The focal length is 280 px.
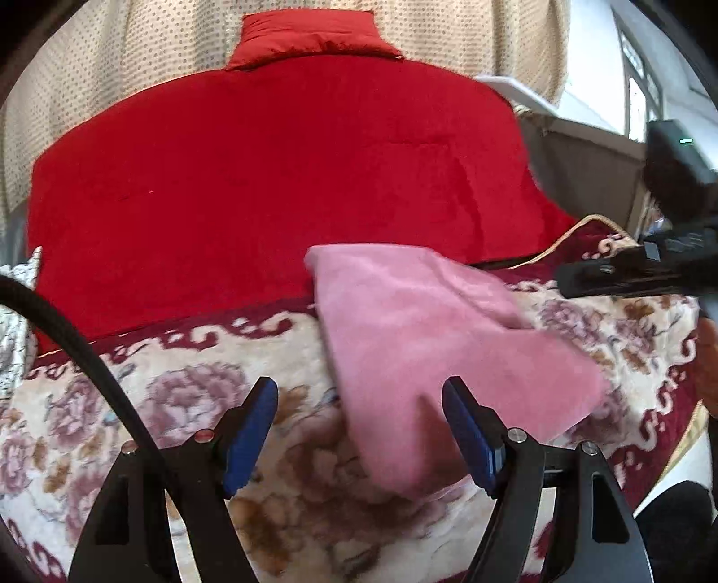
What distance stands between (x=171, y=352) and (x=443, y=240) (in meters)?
0.460

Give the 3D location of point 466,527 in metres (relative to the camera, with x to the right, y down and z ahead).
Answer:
(0.078, 0.156, 0.138)

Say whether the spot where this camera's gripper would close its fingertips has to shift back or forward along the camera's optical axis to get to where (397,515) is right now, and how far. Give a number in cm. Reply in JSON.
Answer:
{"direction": "forward", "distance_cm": 2.1}

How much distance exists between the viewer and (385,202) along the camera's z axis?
0.450 m

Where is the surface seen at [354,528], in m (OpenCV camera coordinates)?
(-0.002, 0.154, 0.147)

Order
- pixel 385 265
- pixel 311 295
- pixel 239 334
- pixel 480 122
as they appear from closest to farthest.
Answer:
pixel 385 265 → pixel 239 334 → pixel 311 295 → pixel 480 122

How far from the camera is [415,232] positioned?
45.7 cm

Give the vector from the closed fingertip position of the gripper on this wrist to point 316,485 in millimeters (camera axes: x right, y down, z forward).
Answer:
(-31, 100, 46)

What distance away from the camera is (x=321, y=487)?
17.5 centimetres

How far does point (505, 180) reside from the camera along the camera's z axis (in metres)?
0.517

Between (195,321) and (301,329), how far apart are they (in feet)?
0.534

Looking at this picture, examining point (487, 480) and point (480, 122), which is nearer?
point (487, 480)

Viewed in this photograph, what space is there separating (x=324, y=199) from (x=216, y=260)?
203 mm

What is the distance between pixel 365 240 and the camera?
1.454 feet

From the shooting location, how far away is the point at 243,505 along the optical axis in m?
0.160

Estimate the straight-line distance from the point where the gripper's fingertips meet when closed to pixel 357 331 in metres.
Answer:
0.084

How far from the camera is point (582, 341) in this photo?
295 millimetres

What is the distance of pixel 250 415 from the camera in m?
0.086

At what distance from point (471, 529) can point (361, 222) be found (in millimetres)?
436

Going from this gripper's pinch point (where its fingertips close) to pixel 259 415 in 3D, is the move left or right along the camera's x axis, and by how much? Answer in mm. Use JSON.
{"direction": "left", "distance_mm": 37}

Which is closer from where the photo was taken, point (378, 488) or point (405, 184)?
point (378, 488)

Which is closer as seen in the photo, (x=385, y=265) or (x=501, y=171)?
(x=385, y=265)

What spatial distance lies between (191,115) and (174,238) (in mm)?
262

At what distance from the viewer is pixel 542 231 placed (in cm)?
54.5

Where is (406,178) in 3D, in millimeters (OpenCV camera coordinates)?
(88, -237, 457)

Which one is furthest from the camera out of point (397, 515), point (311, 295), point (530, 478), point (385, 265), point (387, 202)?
point (387, 202)

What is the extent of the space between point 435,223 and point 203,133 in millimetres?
467
